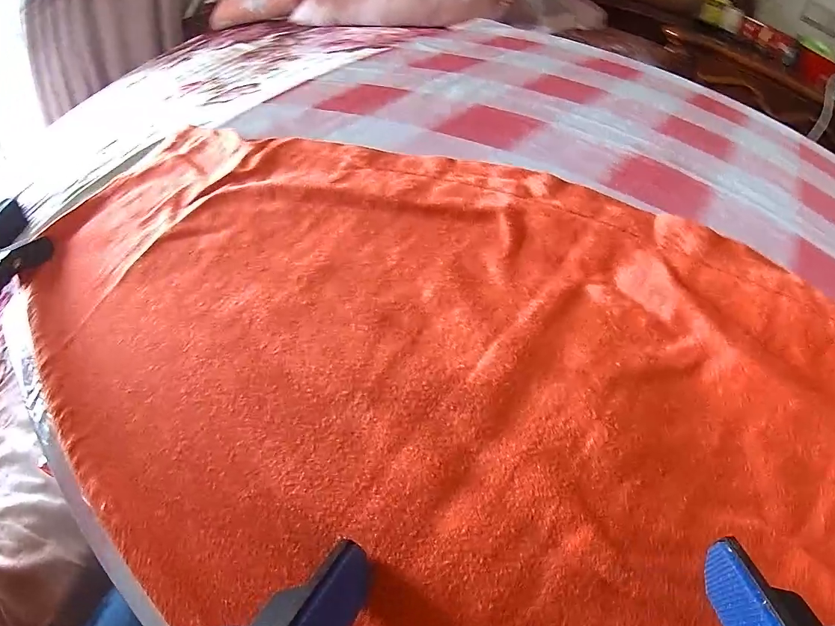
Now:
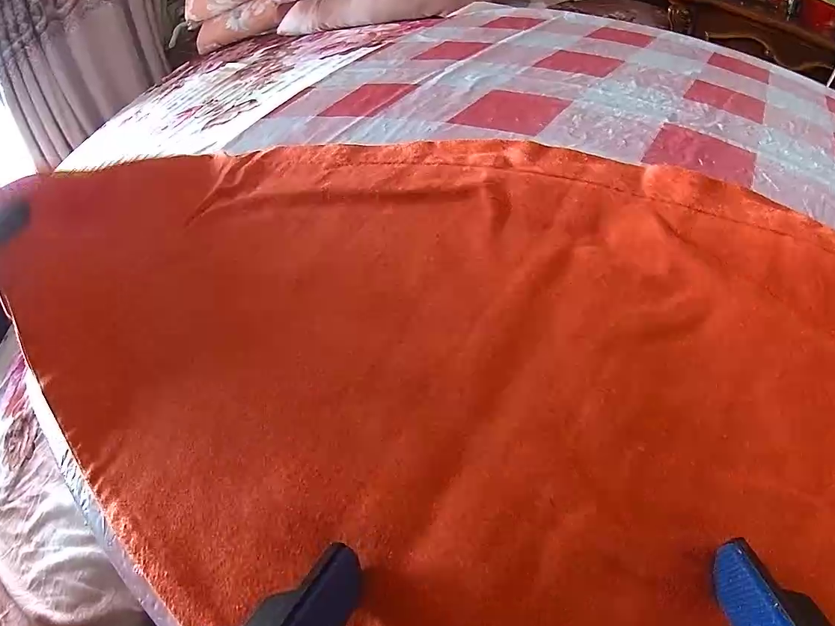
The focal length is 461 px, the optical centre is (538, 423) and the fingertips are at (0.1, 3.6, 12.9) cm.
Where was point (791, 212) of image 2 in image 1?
[787, 273]
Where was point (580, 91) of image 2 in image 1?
[574, 120]
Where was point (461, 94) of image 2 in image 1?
[450, 106]
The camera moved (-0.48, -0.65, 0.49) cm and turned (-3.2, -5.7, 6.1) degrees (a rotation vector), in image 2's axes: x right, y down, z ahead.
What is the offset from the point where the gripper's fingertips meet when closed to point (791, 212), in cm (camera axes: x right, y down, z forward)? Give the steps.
In image 1: (787, 273)
Lens distortion: too large to triangulate
Depth ≈ 14.9 cm
Right of the camera ≈ 10.0 cm
Down from the camera ≈ -8.4 cm
Offset = (right, down, depth) - fingertips = (10.0, -8.4, 14.9) - (0.1, 3.6, 12.9) = (9.9, -12.0, 2.0) cm
Would the fingertips close on that exact spot? no
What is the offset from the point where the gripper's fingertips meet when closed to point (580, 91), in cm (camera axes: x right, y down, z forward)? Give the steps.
In image 1: (574, 120)
Lens distortion: too large to triangulate
Depth ≈ 22.9 cm
Right of the camera ≈ 2.6 cm
Down from the camera ≈ -20.4 cm
Offset = (right, down, depth) - fingertips = (2.6, -20.4, 22.9) - (0.1, 3.6, 12.9) = (2.5, -24.0, 10.0) cm
Would the fingertips close on that exact spot? no
